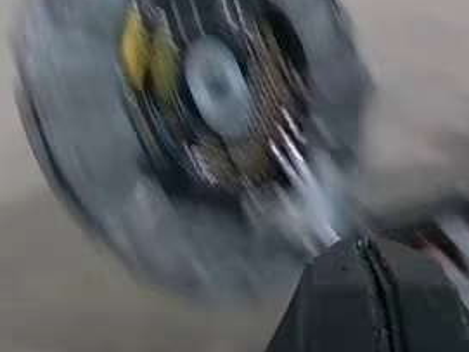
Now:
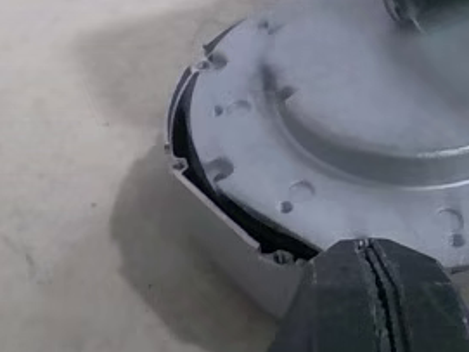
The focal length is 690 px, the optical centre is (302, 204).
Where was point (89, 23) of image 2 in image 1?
hidden
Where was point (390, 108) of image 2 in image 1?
out of view
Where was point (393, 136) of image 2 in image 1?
out of view
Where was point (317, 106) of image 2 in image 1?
out of view
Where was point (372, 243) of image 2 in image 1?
on the gripper
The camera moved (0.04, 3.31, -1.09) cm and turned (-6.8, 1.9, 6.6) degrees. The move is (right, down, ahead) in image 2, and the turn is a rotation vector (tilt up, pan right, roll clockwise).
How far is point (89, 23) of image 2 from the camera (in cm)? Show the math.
Match in image 1: hidden, so can't triangulate
Estimated depth ~ 23.0 cm
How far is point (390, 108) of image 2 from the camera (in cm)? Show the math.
Match in image 1: out of view, so can't triangulate
Estimated depth ~ 12.6 cm
